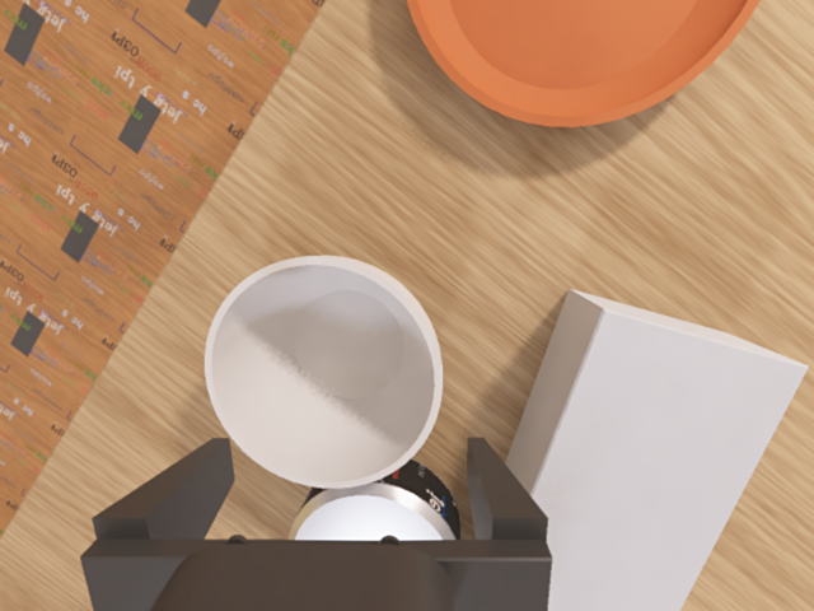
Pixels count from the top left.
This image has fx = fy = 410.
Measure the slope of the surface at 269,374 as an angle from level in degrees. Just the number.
60
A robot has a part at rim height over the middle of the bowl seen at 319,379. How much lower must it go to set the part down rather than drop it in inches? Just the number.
2
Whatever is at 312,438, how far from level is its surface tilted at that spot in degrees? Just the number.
71
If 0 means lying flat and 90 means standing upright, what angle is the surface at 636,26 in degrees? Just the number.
0
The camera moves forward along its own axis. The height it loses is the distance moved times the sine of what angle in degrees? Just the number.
77
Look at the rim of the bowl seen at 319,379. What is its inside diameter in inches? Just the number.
4
